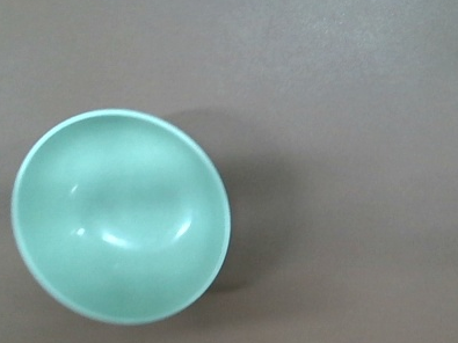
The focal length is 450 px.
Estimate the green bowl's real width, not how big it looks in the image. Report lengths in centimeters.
13.9 cm
